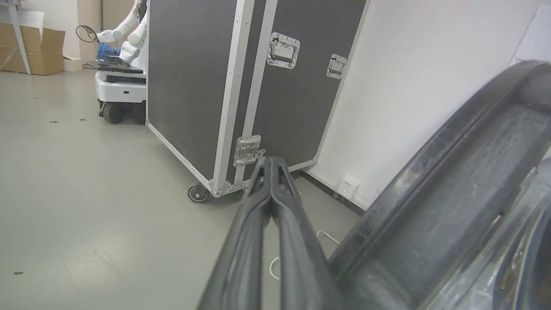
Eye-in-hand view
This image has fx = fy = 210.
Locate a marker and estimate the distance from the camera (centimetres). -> not found
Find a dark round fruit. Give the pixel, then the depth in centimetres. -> no dark round fruit in this image
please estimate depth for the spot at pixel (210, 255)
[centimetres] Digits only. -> 78.1
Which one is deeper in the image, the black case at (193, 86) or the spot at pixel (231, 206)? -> spot at pixel (231, 206)
